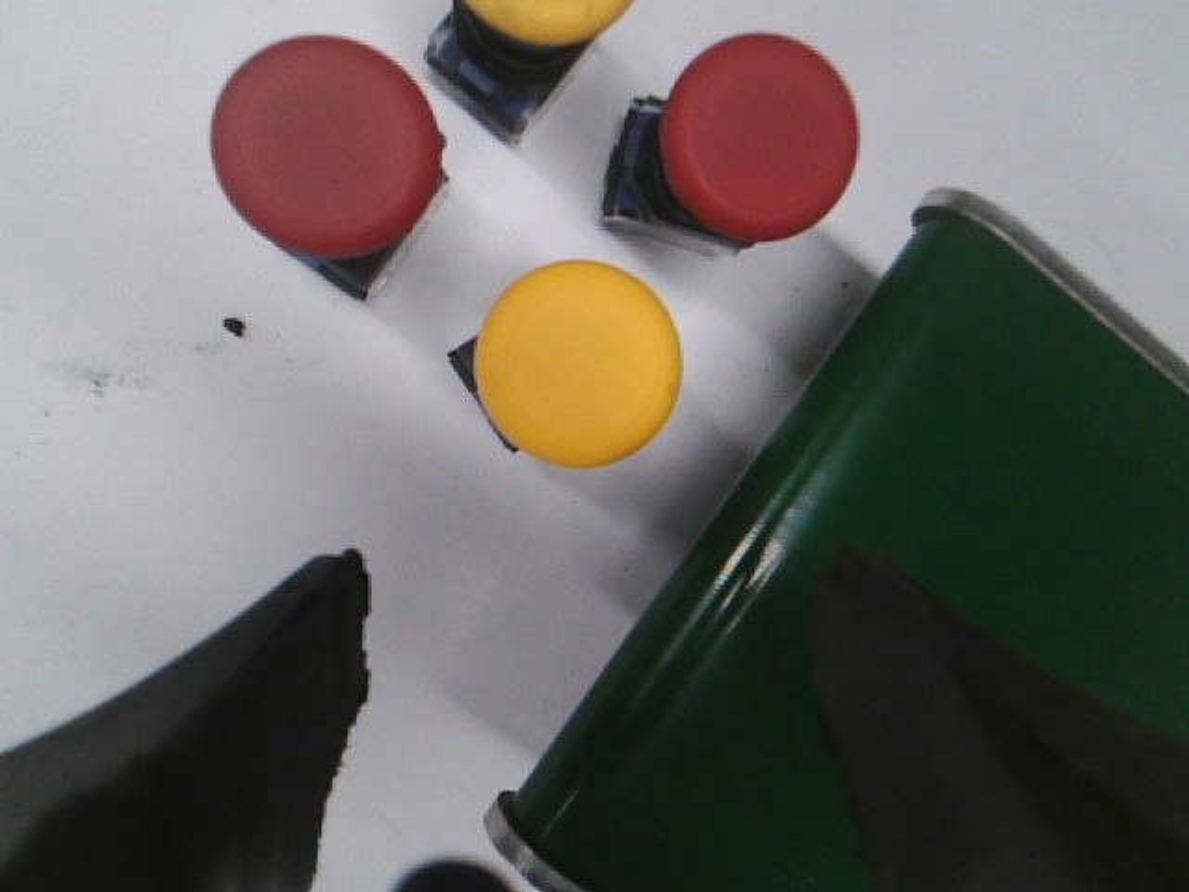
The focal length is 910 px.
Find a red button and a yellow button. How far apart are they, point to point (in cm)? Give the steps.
Red button: at (324, 131), depth ~ 15.7 cm
Yellow button: at (580, 348), depth ~ 16.5 cm
Difference in the image plane ~ 5.7 cm
Depth difference = 16.5 - 15.7 = 0.8 cm
Distance = sqrt(difference in the image plane**2 + depth difference**2) = sqrt(5.7**2 + 0.8**2) = 5.8 cm
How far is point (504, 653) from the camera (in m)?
0.240
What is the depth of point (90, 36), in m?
0.220
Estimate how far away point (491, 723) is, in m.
0.239
